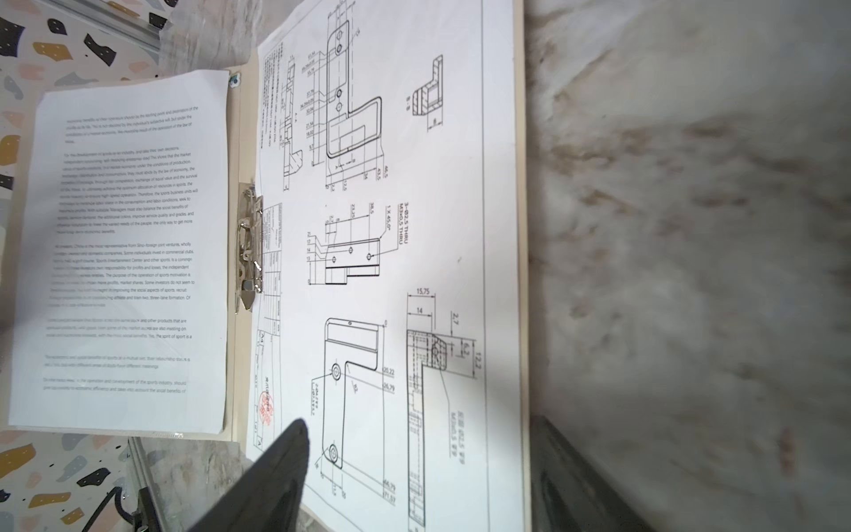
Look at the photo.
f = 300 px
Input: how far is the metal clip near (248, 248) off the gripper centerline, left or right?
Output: 5.1 inches to the left
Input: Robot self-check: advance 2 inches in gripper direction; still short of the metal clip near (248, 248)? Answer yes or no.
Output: yes
